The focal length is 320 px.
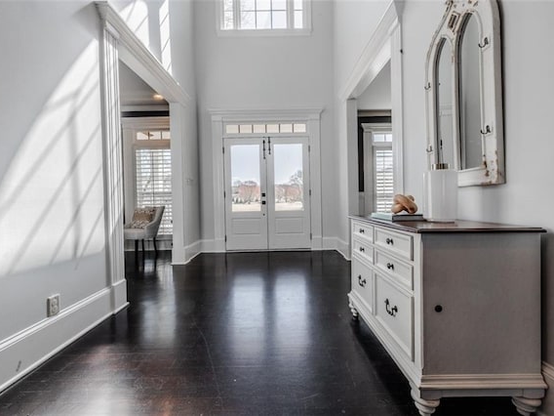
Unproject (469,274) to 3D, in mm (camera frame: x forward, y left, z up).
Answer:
(1354, -817, -284)

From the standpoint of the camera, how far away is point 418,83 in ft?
8.12

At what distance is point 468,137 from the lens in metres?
1.84

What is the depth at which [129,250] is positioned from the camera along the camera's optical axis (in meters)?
6.30

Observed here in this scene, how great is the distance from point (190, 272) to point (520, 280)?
11.9 ft

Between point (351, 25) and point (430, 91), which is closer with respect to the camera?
point (430, 91)

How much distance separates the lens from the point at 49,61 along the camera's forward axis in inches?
80.4

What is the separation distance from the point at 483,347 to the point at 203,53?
6.00 m

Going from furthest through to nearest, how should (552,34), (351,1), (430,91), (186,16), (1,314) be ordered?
(186,16) > (351,1) > (430,91) > (1,314) > (552,34)

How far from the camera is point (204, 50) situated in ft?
18.9

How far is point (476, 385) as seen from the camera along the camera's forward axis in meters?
1.34

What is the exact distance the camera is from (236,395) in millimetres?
1539

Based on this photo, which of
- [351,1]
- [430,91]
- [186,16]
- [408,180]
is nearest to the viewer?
[430,91]

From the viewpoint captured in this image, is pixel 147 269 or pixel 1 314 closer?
pixel 1 314

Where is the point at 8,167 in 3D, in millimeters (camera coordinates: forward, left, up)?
(1704, 1449, 218)

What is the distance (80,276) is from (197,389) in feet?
4.33

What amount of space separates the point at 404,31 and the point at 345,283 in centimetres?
247

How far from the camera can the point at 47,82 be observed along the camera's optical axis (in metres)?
2.02

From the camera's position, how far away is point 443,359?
135cm

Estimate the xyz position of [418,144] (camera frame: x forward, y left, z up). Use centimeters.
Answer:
(250, -111, 50)

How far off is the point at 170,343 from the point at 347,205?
3472 mm

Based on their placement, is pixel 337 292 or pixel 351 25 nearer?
pixel 337 292

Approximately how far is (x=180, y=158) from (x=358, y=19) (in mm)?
3093
